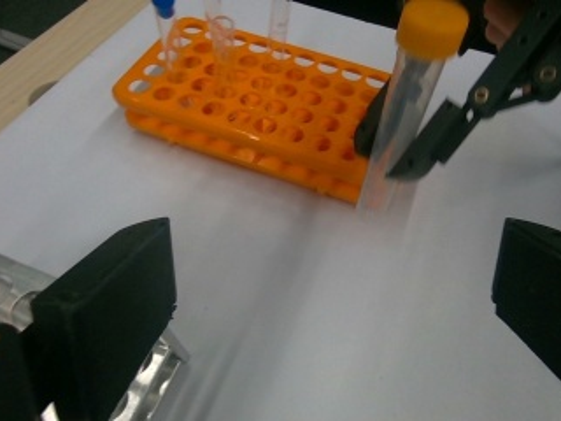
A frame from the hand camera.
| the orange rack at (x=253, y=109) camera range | 0.306 m |
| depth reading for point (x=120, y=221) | 0.303 m |
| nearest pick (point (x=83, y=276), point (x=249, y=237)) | point (x=83, y=276) |
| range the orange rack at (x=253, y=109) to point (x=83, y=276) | 0.257 m |
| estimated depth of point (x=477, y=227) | 0.307 m |
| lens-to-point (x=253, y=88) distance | 0.319 m |
